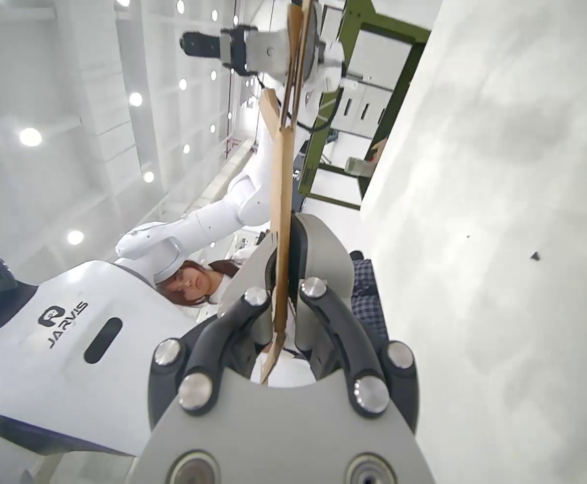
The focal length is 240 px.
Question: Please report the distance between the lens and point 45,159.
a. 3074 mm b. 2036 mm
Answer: a

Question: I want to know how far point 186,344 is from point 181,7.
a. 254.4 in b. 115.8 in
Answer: a

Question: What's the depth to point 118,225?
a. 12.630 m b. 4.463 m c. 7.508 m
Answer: b

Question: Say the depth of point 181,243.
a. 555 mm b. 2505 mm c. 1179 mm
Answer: a

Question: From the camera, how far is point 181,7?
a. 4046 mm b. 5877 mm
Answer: a

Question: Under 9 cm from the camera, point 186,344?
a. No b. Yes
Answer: b

